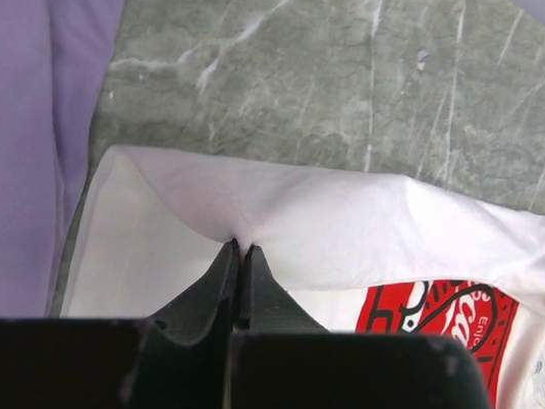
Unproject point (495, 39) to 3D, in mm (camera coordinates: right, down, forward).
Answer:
(207, -153, 372)

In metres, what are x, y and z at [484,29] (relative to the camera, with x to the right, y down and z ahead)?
(0.191, -0.158, 0.361)

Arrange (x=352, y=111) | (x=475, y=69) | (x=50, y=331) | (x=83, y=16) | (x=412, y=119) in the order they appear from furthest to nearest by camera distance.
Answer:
(x=475, y=69), (x=412, y=119), (x=352, y=111), (x=83, y=16), (x=50, y=331)

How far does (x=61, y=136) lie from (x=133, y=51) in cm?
6.2

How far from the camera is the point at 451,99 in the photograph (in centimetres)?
35.2

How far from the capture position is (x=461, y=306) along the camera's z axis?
1.329ft

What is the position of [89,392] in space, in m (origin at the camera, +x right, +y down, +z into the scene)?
(-0.014, 0.014, 0.030)

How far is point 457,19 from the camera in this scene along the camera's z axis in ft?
1.118

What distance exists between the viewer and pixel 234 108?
244 mm

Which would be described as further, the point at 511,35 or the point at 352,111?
the point at 511,35

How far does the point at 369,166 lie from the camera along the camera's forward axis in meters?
0.311

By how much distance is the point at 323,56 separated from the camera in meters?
0.273

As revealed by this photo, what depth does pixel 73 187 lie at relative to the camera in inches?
7.53

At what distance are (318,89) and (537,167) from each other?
317 mm

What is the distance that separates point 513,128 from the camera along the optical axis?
0.410 m

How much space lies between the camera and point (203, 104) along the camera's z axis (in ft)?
0.764

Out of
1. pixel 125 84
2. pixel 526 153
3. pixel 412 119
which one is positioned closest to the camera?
pixel 125 84

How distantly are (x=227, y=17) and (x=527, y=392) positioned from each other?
54.7cm

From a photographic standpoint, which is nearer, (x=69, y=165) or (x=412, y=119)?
(x=69, y=165)

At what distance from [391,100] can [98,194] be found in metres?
0.226

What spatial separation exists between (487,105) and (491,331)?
0.245m

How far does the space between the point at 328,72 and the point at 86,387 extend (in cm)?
27.4

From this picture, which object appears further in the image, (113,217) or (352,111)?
(352,111)
